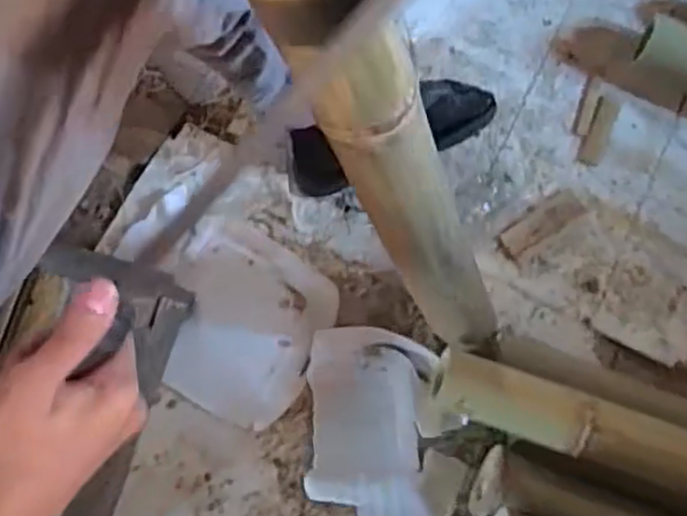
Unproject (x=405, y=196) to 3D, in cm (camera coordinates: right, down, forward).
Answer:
(4.4, -4.6, 53.0)

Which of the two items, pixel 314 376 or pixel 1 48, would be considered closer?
pixel 1 48

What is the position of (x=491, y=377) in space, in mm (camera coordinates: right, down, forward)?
(145, 116, 752)

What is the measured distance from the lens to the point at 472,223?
2.886 ft

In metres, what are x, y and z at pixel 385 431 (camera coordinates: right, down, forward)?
(0.044, 0.186, 0.823)

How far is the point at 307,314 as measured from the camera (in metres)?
0.846

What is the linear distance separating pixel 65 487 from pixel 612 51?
0.840m

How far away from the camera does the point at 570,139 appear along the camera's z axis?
91.2 cm

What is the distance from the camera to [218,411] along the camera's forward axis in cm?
83.3

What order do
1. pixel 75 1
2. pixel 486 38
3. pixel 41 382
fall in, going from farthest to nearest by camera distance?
pixel 486 38 → pixel 75 1 → pixel 41 382

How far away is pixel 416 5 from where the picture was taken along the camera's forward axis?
3.070 ft

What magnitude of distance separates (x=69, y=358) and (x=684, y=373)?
0.738 m

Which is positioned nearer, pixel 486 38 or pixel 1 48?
pixel 1 48

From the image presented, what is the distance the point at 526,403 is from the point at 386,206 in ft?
0.973

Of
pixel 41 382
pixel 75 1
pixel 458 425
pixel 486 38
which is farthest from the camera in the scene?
pixel 486 38

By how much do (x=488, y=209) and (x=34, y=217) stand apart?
1.844ft

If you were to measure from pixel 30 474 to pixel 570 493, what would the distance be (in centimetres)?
58.7

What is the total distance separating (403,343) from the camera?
82.7cm

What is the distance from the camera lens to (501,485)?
765 mm

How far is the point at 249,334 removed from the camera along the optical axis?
843mm

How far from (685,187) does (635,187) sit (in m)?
0.061

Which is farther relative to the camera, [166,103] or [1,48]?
[166,103]

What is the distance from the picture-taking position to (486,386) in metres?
0.748
